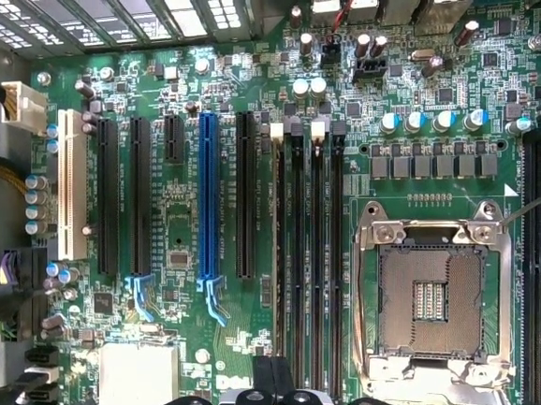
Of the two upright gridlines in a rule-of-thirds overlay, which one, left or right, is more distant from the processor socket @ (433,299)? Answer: Left
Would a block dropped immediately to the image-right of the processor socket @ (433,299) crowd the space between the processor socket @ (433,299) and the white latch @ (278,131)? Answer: No
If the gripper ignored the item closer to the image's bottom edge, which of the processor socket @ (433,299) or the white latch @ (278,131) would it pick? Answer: The white latch
